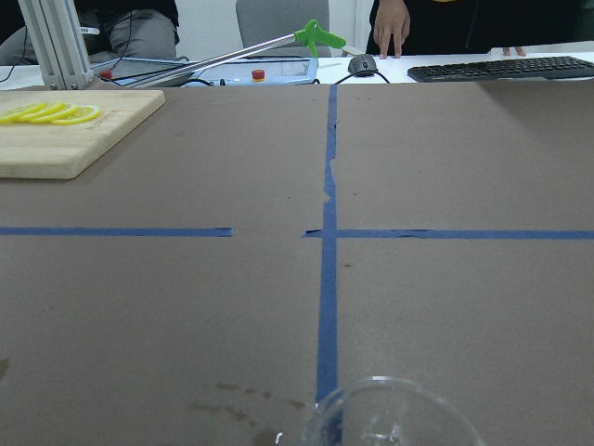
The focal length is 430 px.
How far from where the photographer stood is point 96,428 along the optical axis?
0.188 m

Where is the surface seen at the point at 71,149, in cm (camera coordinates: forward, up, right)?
(41.7, 7.0, -22.0)

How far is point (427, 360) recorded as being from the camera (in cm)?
21.4

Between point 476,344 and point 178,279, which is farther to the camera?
point 178,279

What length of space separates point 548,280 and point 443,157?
0.183 metres

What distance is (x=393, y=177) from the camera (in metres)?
0.384

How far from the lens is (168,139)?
47.8 centimetres

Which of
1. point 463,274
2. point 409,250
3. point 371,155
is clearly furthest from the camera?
point 371,155

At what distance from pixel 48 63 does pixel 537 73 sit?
99.5 cm

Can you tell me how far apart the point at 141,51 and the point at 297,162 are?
47.39 inches

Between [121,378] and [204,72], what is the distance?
0.962m

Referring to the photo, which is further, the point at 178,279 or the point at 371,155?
the point at 371,155

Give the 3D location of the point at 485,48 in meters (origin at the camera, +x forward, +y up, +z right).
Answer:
(0.675, 0.272, 0.296)

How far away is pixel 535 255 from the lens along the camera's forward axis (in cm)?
28.2

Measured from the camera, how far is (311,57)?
1.149 m

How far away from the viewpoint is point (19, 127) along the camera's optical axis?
1.563 feet

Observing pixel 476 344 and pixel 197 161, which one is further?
pixel 197 161

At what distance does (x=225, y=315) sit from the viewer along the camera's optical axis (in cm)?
24.5

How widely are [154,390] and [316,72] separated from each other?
3.151 ft

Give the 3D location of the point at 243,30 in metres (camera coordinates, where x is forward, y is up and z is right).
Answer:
(1.961, 0.874, -0.249)

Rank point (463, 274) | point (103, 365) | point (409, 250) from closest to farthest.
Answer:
point (103, 365) → point (463, 274) → point (409, 250)

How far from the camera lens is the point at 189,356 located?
220mm
